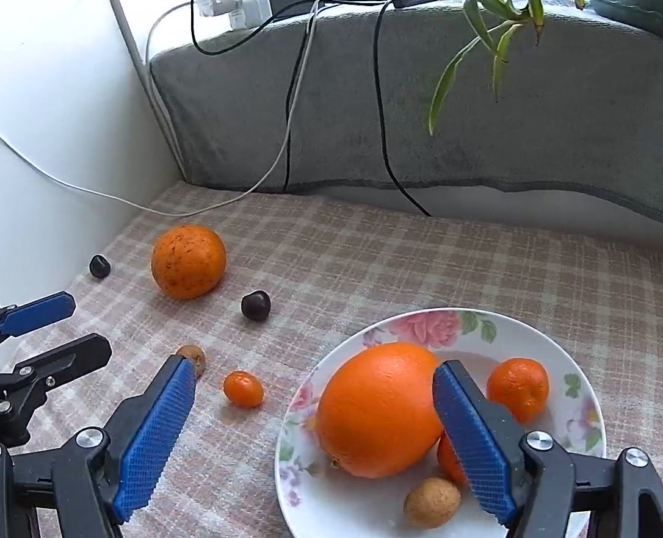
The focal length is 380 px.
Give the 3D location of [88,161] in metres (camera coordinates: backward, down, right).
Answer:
(-0.399, -0.140, -0.313)

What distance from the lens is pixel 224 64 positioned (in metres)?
0.36

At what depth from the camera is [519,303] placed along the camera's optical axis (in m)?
0.26

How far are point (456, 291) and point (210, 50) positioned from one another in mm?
349

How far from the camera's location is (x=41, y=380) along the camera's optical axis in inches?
5.12

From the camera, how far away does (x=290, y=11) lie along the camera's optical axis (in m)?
0.31

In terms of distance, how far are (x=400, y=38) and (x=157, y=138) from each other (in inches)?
15.23

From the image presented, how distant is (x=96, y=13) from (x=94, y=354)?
1.502 ft

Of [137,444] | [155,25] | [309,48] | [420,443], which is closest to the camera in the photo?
[137,444]

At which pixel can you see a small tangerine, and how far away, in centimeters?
[243,388], 23.7 centimeters

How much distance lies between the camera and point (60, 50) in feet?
1.03

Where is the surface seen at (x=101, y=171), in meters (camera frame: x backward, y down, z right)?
(-0.421, -0.130, -0.304)

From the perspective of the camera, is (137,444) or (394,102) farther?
(394,102)

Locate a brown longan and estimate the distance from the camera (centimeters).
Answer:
(431, 502), 15.0 centimeters

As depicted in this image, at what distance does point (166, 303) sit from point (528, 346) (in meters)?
0.31

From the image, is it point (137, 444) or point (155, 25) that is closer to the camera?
point (137, 444)

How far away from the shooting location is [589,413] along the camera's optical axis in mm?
158

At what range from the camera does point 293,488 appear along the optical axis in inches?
6.69

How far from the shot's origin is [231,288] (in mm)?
338
